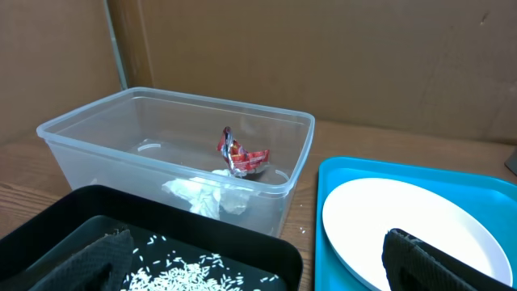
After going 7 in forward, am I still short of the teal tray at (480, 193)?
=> Yes
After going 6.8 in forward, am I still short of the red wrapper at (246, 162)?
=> Yes
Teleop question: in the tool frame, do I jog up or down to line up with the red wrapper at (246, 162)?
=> Down
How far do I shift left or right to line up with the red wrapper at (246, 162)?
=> Left by 0.6 in
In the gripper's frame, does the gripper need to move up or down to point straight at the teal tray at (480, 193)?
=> Down
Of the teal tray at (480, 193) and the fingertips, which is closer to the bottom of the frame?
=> The fingertips
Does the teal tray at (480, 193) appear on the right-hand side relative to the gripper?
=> Yes
